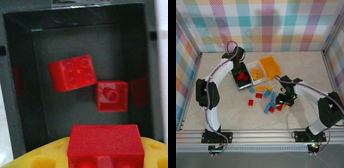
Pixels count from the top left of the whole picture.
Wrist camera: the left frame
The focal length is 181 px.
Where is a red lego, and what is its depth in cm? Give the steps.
Pixel: (104, 146)
Edges: (67, 157), (143, 157)
Apparent size = 143 - 67 = 76 px
Physical size ~ 2.9 cm
Distance = focal length * physical size / apparent size = 181 * 2.9 / 76 = 6.9 cm
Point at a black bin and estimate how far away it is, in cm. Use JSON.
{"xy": [11, 84], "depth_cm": 12.7}
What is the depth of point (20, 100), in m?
0.136
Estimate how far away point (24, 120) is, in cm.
13.9
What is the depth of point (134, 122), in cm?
20.2
